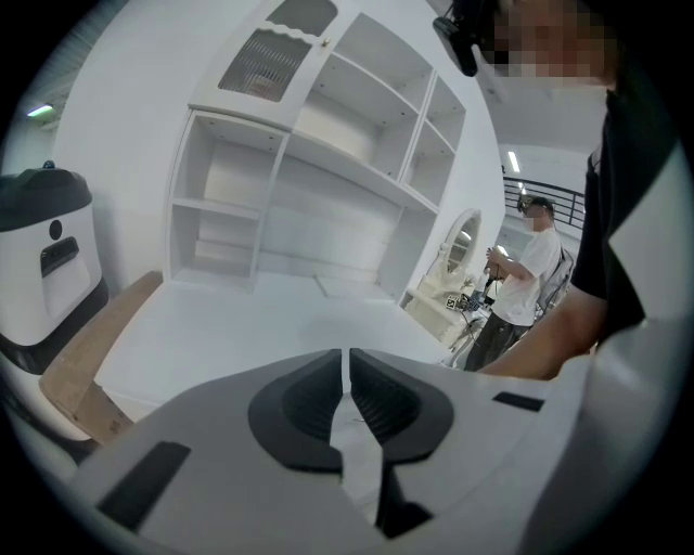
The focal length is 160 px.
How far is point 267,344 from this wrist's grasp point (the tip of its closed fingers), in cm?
33.7

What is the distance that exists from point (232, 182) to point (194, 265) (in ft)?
1.138

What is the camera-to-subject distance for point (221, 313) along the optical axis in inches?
14.63

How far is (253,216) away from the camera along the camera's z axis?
1.342 feet

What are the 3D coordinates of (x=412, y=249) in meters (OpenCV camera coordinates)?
(0.340, -0.133, 0.813)

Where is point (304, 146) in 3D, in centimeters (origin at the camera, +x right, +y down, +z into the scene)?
(-13.6, -40.8, 43.1)

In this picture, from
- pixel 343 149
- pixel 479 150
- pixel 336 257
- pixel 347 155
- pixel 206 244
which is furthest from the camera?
pixel 479 150

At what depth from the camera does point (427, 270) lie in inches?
51.07

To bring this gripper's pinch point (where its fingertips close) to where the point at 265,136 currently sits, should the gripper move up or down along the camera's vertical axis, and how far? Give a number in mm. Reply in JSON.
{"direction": "up", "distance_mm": 452}

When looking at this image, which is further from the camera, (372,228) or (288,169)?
(372,228)

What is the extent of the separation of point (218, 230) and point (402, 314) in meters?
0.912

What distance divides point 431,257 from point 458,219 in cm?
42.7

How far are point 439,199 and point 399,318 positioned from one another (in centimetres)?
59.4

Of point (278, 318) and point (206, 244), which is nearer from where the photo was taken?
point (278, 318)

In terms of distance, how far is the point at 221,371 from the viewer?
23.9 cm

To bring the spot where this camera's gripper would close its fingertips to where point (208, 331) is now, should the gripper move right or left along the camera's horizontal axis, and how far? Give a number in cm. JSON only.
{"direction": "left", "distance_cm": 33.4}

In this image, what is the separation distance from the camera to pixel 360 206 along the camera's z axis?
0.792 meters

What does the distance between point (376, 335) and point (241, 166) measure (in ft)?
2.673

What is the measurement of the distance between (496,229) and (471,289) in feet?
3.274

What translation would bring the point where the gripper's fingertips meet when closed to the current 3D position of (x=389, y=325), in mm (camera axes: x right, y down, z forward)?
(166, 153, 530)

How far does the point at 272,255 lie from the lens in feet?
2.259

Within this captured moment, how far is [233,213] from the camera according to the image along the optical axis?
1.253 ft

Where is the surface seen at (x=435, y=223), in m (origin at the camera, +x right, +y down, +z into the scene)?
(0.429, -0.251, 0.721)

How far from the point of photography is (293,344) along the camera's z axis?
15.30 inches

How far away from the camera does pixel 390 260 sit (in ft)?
3.059

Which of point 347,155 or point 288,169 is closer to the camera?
point 347,155

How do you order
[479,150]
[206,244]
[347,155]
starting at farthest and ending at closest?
[479,150]
[206,244]
[347,155]
